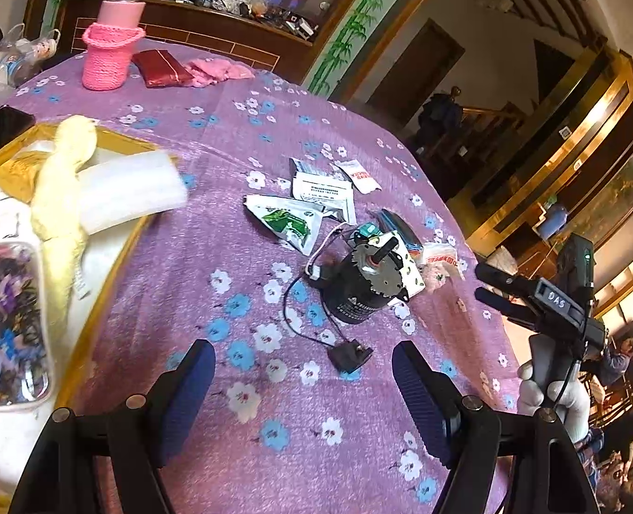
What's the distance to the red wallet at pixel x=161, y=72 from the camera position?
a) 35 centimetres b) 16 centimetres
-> a
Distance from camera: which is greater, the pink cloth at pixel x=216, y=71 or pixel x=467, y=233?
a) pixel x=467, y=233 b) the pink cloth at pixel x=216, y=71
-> a
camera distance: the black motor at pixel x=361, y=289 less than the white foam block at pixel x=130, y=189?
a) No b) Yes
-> a
